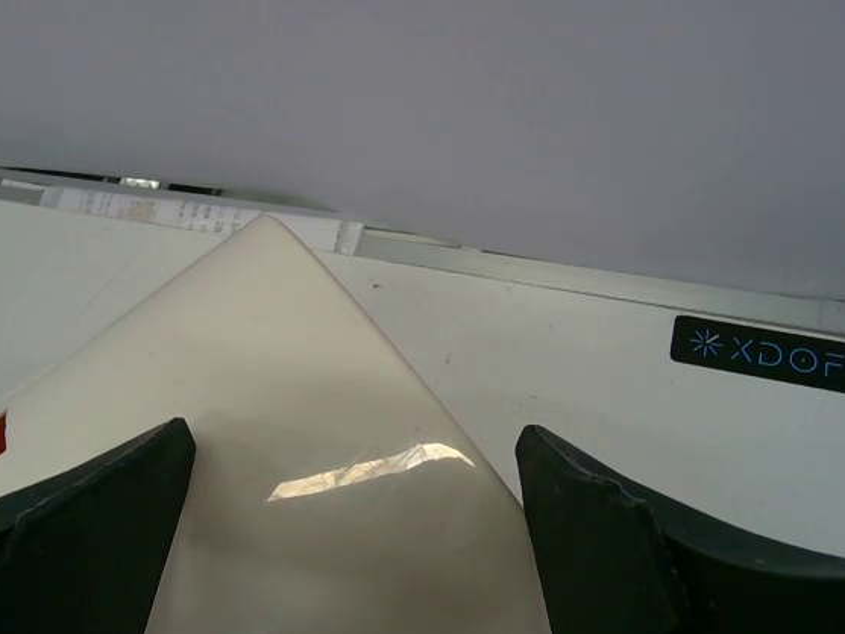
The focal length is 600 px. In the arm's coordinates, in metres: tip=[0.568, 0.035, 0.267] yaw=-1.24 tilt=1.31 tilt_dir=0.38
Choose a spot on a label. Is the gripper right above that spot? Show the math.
Label: pixel (815, 363)
Spot straight below the gripper: (356, 440)
Error right in the picture ≈ 0.239 m
Error up in the picture ≈ 0.112 m
Picture right, in the arm's axes = (cos(yaw), sin(yaw)) = (cos(-1.24), sin(-1.24)) = (0.325, -0.946)
Picture up, in the arm's axes = (-sin(yaw), cos(yaw)) = (0.946, 0.325)
Move = error right × picture right + error up × picture up = 0.239 × (0.325, -0.946) + 0.112 × (0.946, 0.325) = (0.184, -0.190) m
Target = tip + move = (0.568, 0.035) + (0.184, -0.190) = (0.752, -0.155) m
Length of the move = √(0.184² + (-0.190)²) = 0.264 m
Lined up (within 0.02 m)? 0.264 ≥ 0.02, so no
